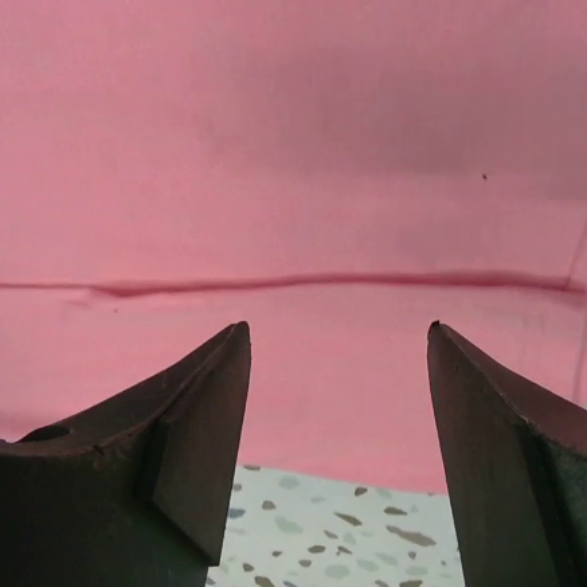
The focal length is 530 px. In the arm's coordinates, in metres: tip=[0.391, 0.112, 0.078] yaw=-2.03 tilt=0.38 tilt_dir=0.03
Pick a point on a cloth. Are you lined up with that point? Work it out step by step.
Cloth: at (348, 144)
Going straight down, the gripper lands at: (370, 233)
Gap right in the picture ≈ -0.009 m
Gap up in the picture ≈ 0.036 m
Picture right, in the arm's axes = (cos(yaw), sin(yaw)) = (cos(-2.03), sin(-2.03)) = (-0.443, -0.896)
Picture up, in the arm's axes = (-sin(yaw), cos(yaw)) = (0.896, -0.443)
Move = gap right * picture right + gap up * picture up = -0.009 * (-0.443, -0.896) + 0.036 * (0.896, -0.443) = (0.036, -0.008) m
Goal = tip + move = (0.391, 0.112) + (0.036, -0.008) = (0.427, 0.104) m
Length of the move = sqrt(0.036^2 + (-0.008)^2) = 0.037 m
Lined up (within 0.02 m)? 0.037 >= 0.02, so no
